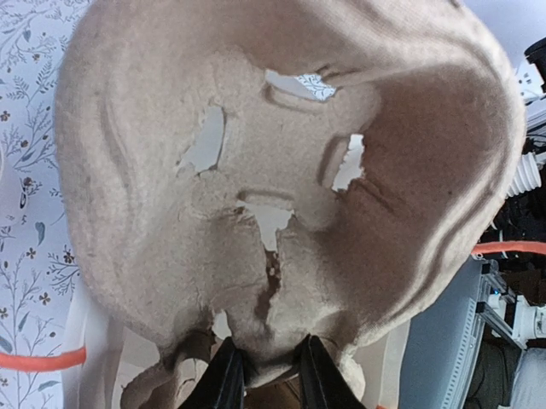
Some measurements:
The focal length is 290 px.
which one is more distant the spot at (210, 377) or the spot at (47, 232)
The spot at (47, 232) is the farther one.
which one is more distant the spot at (41, 108) or the spot at (415, 117)
The spot at (41, 108) is the farther one.
which one is more distant the spot at (380, 312) or the spot at (322, 15)
The spot at (380, 312) is the farther one.
How much distance separates the camera from the spot at (101, 40)?
It's 1.5 in away.
Length of the straight line joining the spot at (47, 232) and the spot at (210, 377)?
It comes to 12.5 in.
Roughly how far is the spot at (41, 108) from the spot at (101, 40) in the actual scene?
It comes to 15.4 in.
Estimate the distance that separates the spot at (380, 312) and the spot at (322, 15).
Somewhere around 3.3 in.
